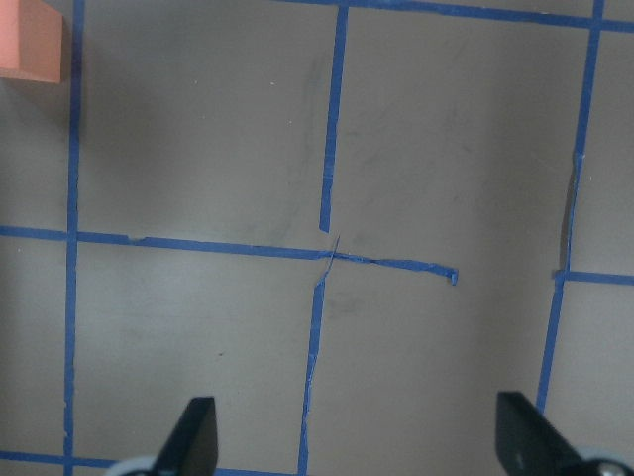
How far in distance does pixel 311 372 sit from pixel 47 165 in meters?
0.325

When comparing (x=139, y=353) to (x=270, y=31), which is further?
(x=139, y=353)

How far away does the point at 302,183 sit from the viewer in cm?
44.0

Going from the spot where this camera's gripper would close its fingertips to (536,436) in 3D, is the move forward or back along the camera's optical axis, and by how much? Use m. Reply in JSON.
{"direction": "back", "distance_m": 0.042}

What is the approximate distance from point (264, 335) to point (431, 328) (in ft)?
0.547

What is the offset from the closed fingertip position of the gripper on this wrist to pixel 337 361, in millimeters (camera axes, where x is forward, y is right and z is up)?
(301, 7, -64)

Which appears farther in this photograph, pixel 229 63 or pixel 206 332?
pixel 206 332

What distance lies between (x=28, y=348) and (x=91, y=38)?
12.11 inches

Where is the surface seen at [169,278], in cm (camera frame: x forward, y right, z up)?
(45.1, -14.5, -3.7)

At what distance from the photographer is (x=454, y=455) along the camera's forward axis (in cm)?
47.4

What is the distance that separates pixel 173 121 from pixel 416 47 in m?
0.237

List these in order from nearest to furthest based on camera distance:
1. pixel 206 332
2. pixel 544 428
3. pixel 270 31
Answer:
1. pixel 544 428
2. pixel 270 31
3. pixel 206 332

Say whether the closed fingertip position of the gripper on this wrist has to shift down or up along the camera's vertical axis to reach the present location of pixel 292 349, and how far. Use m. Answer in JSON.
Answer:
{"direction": "down", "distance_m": 0.052}

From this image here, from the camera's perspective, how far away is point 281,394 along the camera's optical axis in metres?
0.465

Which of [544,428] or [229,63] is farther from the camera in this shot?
[229,63]

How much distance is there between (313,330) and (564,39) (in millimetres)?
363

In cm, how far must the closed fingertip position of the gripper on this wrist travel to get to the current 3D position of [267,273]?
29.8

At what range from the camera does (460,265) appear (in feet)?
1.478

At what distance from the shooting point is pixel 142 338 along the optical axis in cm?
45.8

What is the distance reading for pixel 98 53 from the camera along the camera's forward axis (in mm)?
425

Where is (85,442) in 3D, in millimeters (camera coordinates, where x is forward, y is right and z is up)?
(470, -238, -208)

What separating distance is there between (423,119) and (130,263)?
314 mm

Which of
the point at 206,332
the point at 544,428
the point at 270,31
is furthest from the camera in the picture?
the point at 206,332

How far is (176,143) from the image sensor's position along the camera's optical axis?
17.14 inches

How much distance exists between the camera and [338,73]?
0.428m

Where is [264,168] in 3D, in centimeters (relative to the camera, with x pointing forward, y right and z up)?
(43.9, -5.1, 6.8)

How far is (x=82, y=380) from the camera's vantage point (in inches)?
18.20
